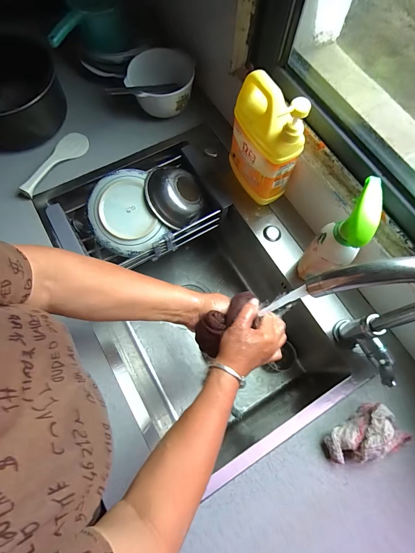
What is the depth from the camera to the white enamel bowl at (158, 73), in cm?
68.7
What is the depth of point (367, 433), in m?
0.456
